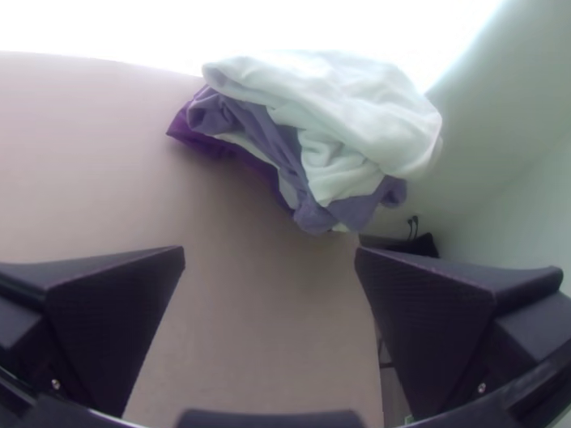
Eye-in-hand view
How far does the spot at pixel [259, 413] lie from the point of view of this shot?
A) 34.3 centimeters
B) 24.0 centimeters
B

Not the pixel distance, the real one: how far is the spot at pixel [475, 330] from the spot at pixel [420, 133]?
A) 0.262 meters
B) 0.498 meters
A

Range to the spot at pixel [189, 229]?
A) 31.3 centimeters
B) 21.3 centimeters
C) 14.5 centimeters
A

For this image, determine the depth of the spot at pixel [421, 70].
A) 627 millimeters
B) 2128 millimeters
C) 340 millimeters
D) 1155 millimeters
A

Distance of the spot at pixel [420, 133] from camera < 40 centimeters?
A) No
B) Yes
B

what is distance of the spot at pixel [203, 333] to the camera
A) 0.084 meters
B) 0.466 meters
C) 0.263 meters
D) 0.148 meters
C

